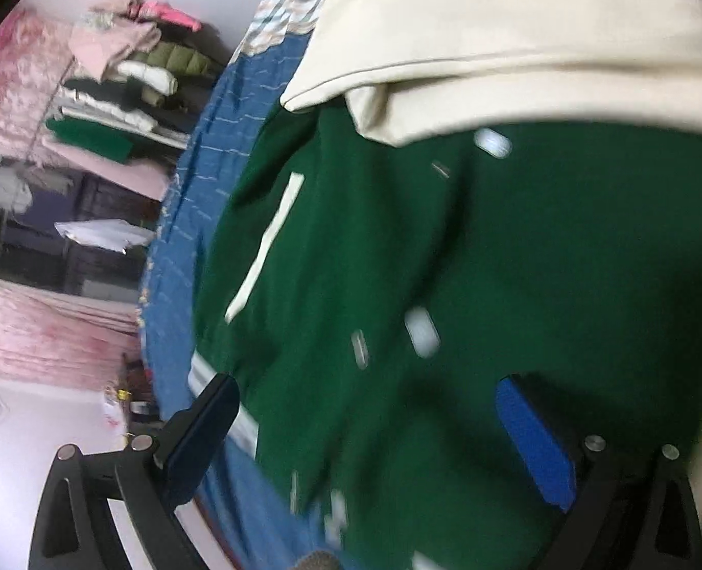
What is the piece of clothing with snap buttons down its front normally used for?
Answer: It is normally worn on the upper body, for warmth or style.
Depth estimate for the point at (406, 300), please.
Answer: 176 mm.
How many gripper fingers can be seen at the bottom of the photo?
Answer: Two gripper fingers can be seen.
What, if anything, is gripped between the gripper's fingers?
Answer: The fingers are wide open and don't appear to be gripping anything.
